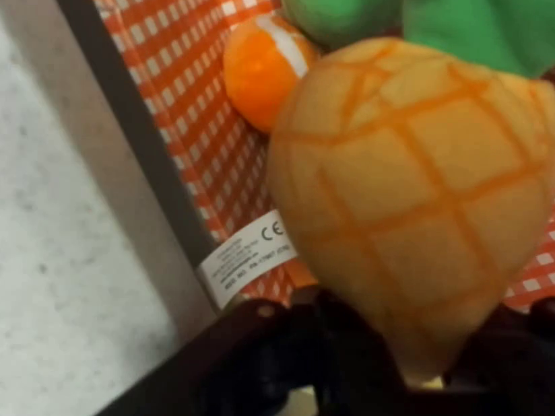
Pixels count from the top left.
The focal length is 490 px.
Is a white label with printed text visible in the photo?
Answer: Yes, it is.
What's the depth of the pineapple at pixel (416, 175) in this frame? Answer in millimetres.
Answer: Roughly 107 millimeters.
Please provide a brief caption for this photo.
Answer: Plush toys over a checked lining
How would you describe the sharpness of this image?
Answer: Somewhat soft and slightly blurred
